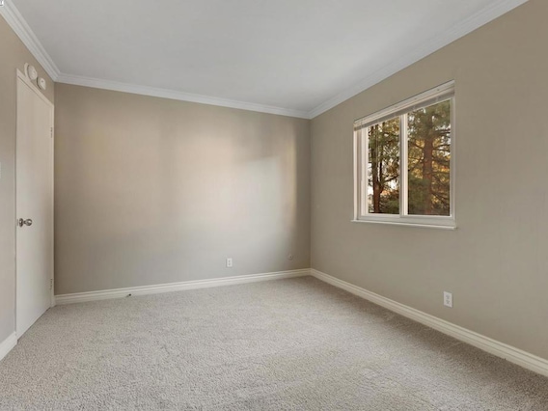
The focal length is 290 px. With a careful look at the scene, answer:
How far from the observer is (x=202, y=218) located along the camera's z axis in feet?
12.6

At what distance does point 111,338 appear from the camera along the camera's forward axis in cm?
239

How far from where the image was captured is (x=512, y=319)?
199cm

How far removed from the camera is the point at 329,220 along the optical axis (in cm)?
404

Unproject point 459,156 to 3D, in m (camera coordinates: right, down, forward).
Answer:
(1.49, -0.39, 2.33)

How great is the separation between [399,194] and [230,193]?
215 cm

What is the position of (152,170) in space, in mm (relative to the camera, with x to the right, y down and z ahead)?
(-1486, -432, 3580)

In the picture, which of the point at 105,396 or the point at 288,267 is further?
the point at 288,267

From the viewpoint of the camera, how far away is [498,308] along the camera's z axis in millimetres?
2071

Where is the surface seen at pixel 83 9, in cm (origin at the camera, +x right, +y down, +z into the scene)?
(-140, -144, 214)

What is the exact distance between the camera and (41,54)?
2.72 m

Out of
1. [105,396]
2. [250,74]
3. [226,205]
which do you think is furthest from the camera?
[226,205]

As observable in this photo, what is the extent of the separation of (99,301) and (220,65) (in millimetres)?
2903

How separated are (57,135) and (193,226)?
1777 mm

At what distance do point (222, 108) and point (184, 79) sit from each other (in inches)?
29.1

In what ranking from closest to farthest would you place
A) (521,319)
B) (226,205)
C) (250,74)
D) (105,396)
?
(105,396)
(521,319)
(250,74)
(226,205)

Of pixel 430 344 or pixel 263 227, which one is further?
pixel 263 227

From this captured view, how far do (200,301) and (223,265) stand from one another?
2.43ft

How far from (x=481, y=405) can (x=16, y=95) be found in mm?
3785

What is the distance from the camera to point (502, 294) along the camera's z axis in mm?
2050

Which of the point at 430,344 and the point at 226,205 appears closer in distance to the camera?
the point at 430,344

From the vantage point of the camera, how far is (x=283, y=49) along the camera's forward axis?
269cm

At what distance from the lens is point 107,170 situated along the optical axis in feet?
11.1
